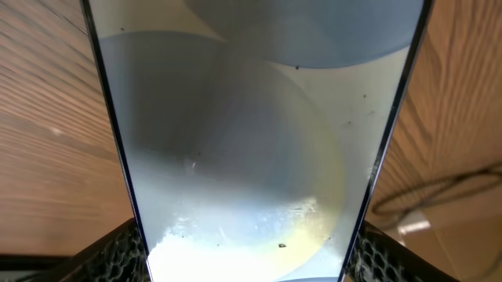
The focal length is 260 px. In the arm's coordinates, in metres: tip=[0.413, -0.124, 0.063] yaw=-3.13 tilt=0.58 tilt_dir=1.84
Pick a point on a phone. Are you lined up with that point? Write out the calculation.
Phone: at (253, 84)
Spot straight below the gripper: (249, 231)
Error right in the image ≈ 0.006 m
Error up in the image ≈ 0.050 m
Image right, in the arm's axes = (cos(yaw), sin(yaw)) = (cos(-3.13), sin(-3.13)) = (-1.000, -0.012)
Image up, in the arm's axes = (-sin(yaw), cos(yaw)) = (0.012, -1.000)
Move = error right × image right + error up × image up = 0.006 × (-1.000, -0.012) + 0.050 × (0.012, -1.000) = (-0.005, -0.050) m
Target = tip + move = (0.413, -0.124) + (-0.005, -0.050) = (0.408, -0.174) m
Length of the move = √((-0.005)² + (-0.050)²) = 0.050 m
Lined up (within 0.02 m)? 0.050 ≥ 0.02, so no
